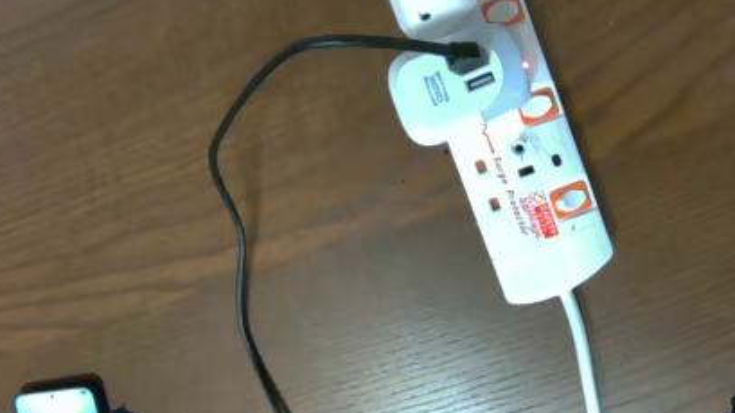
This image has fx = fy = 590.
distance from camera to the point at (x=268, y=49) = 38 cm
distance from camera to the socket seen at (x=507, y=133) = 31 cm
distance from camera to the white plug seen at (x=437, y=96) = 30 cm
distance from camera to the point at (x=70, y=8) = 41 cm
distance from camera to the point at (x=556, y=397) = 35 cm
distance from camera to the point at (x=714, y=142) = 31 cm
